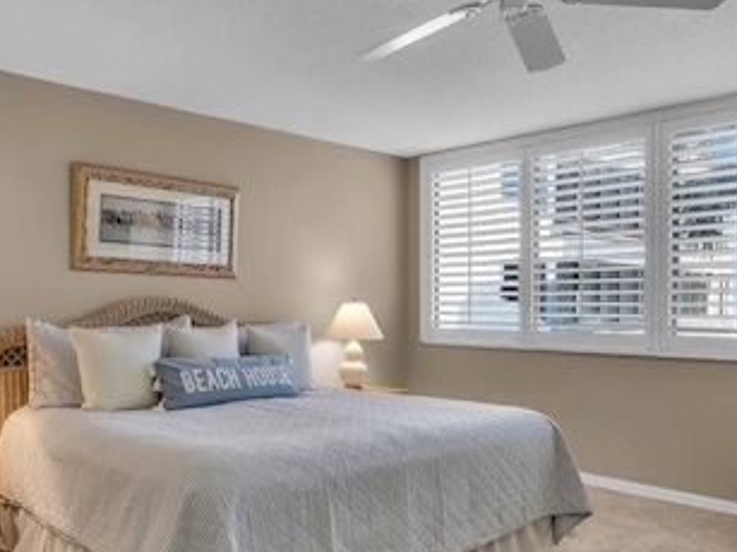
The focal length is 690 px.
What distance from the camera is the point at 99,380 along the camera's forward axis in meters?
3.25

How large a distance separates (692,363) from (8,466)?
3.97 meters

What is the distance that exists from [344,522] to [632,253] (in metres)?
3.11

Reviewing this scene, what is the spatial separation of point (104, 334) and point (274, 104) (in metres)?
1.81

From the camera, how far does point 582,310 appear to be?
496cm

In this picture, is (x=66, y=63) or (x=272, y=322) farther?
(x=272, y=322)

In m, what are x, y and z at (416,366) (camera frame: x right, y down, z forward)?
(0.38, 0.77, 5.89)

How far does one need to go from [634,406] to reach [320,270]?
2.35 meters

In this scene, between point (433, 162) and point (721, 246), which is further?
point (433, 162)

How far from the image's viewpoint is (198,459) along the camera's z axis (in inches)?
86.8

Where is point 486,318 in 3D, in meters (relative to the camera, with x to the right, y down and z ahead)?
(0.88, 0.34, 5.48)

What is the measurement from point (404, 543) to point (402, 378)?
3377mm

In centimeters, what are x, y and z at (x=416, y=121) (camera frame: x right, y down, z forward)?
(30, -104, 479)

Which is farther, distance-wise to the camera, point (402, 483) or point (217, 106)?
point (217, 106)

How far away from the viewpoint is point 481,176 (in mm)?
5571

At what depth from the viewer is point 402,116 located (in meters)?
4.66

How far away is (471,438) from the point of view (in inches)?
117

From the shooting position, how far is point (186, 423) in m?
2.89

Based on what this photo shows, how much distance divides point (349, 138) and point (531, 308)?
6.06 feet

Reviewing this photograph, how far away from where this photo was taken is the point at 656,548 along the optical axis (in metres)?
3.61

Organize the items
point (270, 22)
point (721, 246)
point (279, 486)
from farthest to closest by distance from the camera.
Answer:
point (721, 246)
point (270, 22)
point (279, 486)

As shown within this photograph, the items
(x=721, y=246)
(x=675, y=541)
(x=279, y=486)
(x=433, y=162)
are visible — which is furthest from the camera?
(x=433, y=162)

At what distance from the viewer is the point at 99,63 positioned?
11.4 feet
